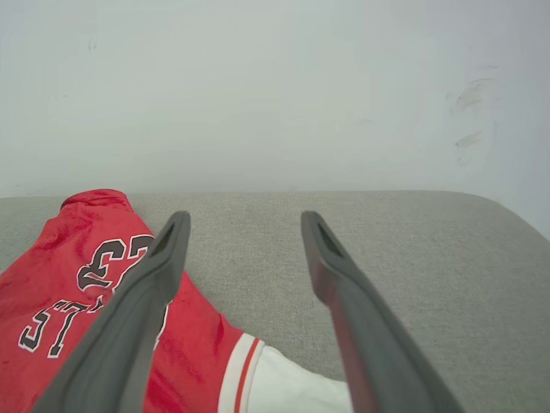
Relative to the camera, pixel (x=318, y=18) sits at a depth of 50 centimeters.
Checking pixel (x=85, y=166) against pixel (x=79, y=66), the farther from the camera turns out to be pixel (x=85, y=166).
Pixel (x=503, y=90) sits 56 centimeters from the camera.
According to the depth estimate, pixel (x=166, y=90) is 56 centimeters from the camera.
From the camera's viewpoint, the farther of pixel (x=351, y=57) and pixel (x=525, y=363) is pixel (x=351, y=57).
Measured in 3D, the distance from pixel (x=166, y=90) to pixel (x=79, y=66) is 19 centimeters.
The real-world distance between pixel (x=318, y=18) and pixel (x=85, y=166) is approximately 63 centimeters.
